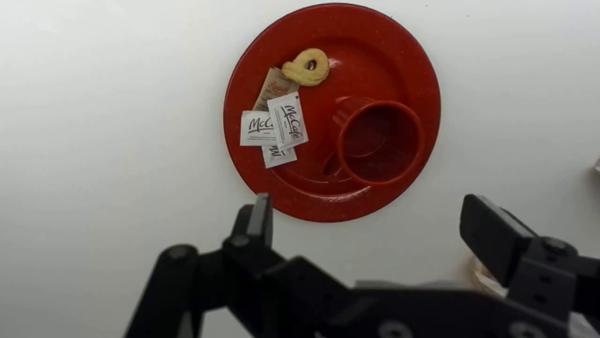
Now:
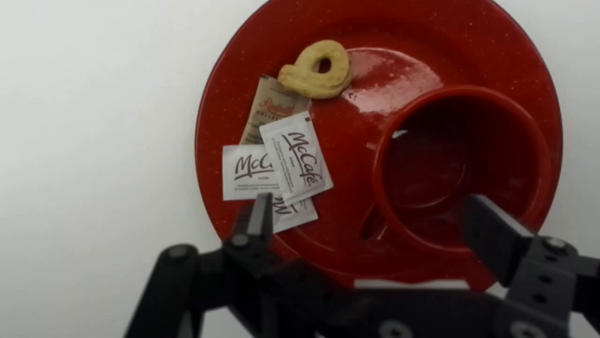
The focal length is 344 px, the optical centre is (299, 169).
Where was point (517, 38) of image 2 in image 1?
[425, 65]
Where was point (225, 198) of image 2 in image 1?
[241, 144]
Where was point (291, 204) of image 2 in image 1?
[282, 150]
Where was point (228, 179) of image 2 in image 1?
[244, 132]
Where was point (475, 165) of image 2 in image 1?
[392, 135]
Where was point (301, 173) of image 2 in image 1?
[290, 132]
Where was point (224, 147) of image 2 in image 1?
[243, 111]
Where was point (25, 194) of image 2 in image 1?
[87, 129]
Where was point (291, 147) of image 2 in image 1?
[286, 115]
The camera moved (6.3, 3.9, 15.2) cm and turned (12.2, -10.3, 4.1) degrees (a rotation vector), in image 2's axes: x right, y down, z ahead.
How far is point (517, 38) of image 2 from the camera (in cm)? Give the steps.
Match in image 1: (425, 65)
Lens distortion: small
Corrected for the turn = (425, 65) rotated by (-12.2, 10.3, -4.1) degrees = (488, 125)
Shift in y = 125 - 38 = 87 px
Pixels from centre = 125 - 169 = -44 px
Depth = (focal length · move down - pixels from centre · move ahead) / shift = (344 · 3.9 - (-44) · 15.2) / 87 = (1341.6 - (-668.8)) / 87 = 2010.4 / 87 = 23.1 cm
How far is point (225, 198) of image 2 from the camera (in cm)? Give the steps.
Match in image 1: (241, 144)
Lens distortion: small
Corrected for the turn = (241, 144) rotated by (-12.2, 10.3, -4.1) degrees = (304, 220)
Shift in x = 304 - 225 = 79 px
Pixels from centre = 304 - 299 = 5 px
Depth = (focal length · move right - pixels from centre · move ahead) / shift = (344 · 6.3 - 5 · 15.2) / 79 = (2167.2 - 76) / 79 = 2091.2 / 79 = 26.5 cm
